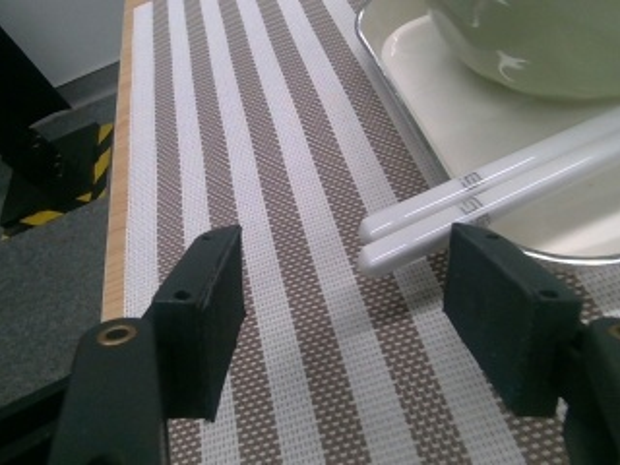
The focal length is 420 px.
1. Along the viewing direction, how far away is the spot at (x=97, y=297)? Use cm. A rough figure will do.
99 cm
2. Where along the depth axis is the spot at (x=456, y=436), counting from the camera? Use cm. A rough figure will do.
10 cm
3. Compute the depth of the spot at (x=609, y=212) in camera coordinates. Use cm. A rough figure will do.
12 cm
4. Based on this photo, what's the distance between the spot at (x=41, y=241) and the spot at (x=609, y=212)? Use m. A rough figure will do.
1.33 m
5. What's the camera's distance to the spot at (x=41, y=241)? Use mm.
1157 mm
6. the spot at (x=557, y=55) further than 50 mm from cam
yep
